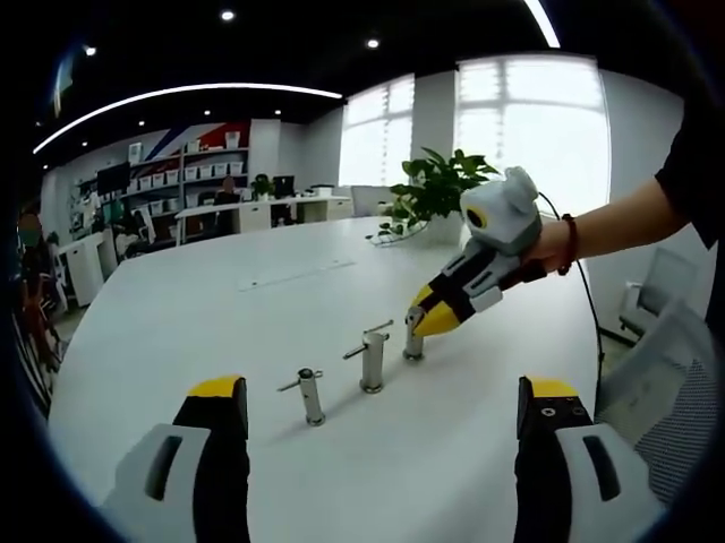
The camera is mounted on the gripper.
the depth at the point at (281, 379)?
0.23 meters

Is it the point at (337, 189) or the point at (501, 242) that's farther from the camera?
the point at (337, 189)

What's the distance to the point at (317, 205) from the camera position?
3.46 meters

depth from camera for the point at (256, 214)
2.58 meters

Tell me how far into the scene the point at (426, 165) sits, measured from the camera.
0.80 meters

how far is the point at (426, 165) from the point at (501, 242) in real life
0.69 meters

What's the camera's distance to the point at (470, 151)?
2.33 meters

